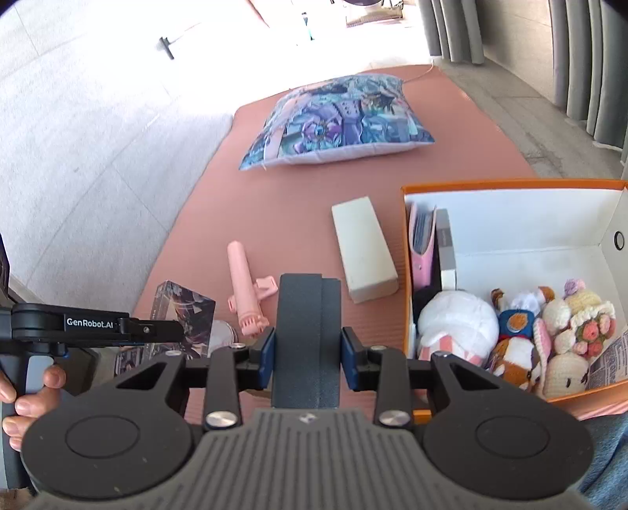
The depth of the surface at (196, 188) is 0.71 m.
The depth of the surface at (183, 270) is 0.52 m.
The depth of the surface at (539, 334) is 0.20 m.
